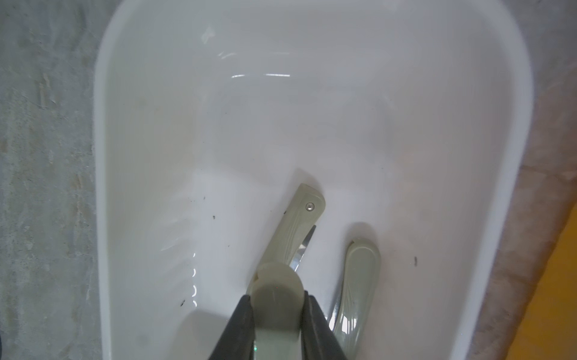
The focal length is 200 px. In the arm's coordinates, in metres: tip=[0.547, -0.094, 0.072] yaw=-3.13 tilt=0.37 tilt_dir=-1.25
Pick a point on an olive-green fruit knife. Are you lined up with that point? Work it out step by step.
Olive-green fruit knife: pixel (276, 296)
Going straight down, the gripper lands at: (281, 302)
Error right in the image ≈ -0.001 m
Error up in the image ≈ 0.012 m
Image right, in the arm's axes = (cos(yaw), sin(yaw)) = (cos(-3.13), sin(-3.13)) = (-1.000, -0.012)
Image up, in the arm's axes = (-sin(yaw), cos(yaw)) = (0.012, -1.000)
Move = error right × image right + error up × image up = -0.001 × (-1.000, -0.012) + 0.012 × (0.012, -1.000) = (0.001, -0.012) m
Goal = tip + move = (0.547, -0.094) + (0.001, -0.012) = (0.548, -0.106) m
Distance to move = √(0.001² + (-0.012)²) = 0.012 m
Lined up (within 0.02 m)? 0.012 < 0.02, so yes
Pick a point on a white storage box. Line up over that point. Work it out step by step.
White storage box: pixel (102, 187)
Going straight down, the gripper lands at: (281, 302)
Error right in the image ≈ -0.080 m
Error up in the image ≈ 0.052 m
Image right, in the arm's axes = (cos(yaw), sin(yaw)) = (cos(-3.13), sin(-3.13)) = (-1.000, -0.012)
Image up, in the arm's axes = (-sin(yaw), cos(yaw)) = (0.012, -1.000)
Move = error right × image right + error up × image up = -0.080 × (-1.000, -0.012) + 0.052 × (0.012, -1.000) = (0.081, -0.051) m
Goal = tip + move = (0.547, -0.094) + (0.081, -0.051) = (0.628, -0.145) m
Distance to move = √(0.081² + (-0.051)²) = 0.096 m
Lined up to begin with (within 0.02 m)? 0.096 ≥ 0.02, so no
